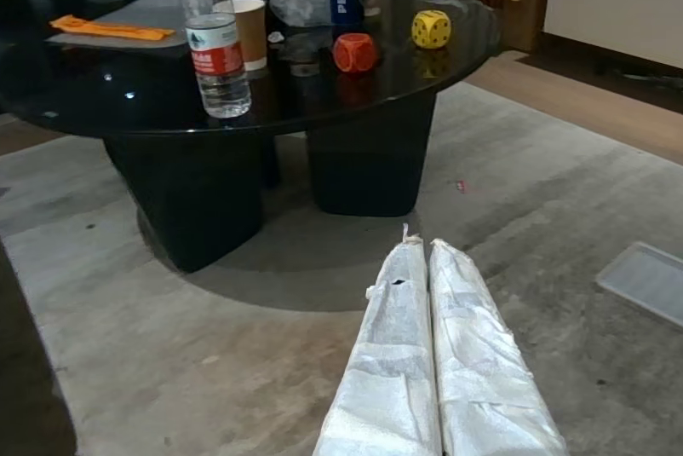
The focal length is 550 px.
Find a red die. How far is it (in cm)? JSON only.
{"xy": [355, 47], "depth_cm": 85.1}
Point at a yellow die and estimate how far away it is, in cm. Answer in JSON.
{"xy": [430, 30], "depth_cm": 93.1}
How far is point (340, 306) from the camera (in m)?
1.108
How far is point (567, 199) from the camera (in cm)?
137.0
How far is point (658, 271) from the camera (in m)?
1.146
